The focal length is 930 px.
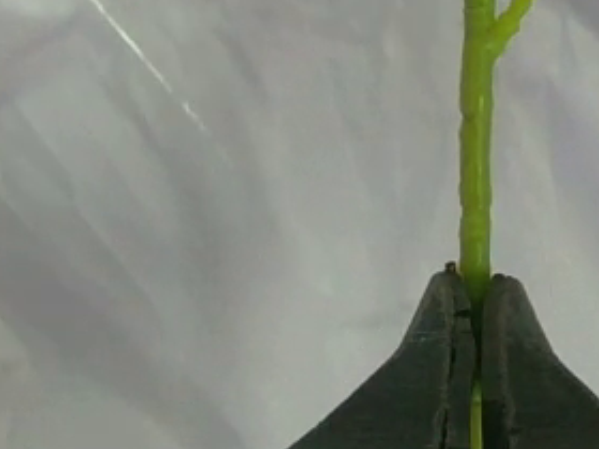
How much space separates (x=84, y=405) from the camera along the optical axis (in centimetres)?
22.0

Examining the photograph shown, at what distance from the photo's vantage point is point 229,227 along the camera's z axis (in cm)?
22.0

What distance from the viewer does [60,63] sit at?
0.208 metres

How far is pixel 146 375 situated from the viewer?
8.72 inches

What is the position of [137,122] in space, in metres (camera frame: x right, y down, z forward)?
(-0.034, -0.022, 0.213)

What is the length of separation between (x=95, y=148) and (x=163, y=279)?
0.033 meters

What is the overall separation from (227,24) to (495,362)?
13.1 cm

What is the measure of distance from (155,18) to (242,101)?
26mm

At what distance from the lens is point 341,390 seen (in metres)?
0.232

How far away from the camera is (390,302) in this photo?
0.231 m

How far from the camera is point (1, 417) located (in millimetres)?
216

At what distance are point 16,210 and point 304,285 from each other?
6.5 cm

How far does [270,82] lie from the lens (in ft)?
0.710

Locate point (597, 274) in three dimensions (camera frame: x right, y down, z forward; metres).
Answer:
(0.080, 0.014, 0.240)

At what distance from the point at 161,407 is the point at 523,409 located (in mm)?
146

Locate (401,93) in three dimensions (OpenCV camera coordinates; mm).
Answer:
(25, -32, 222)

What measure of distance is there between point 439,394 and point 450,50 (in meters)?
0.144

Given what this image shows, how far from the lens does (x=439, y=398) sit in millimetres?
93
